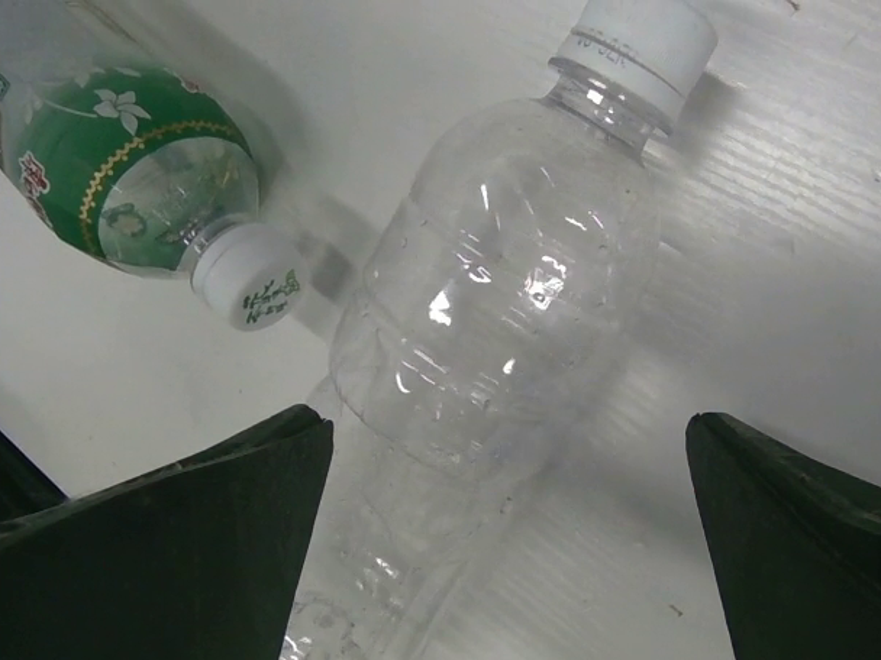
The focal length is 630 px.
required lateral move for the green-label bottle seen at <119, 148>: left
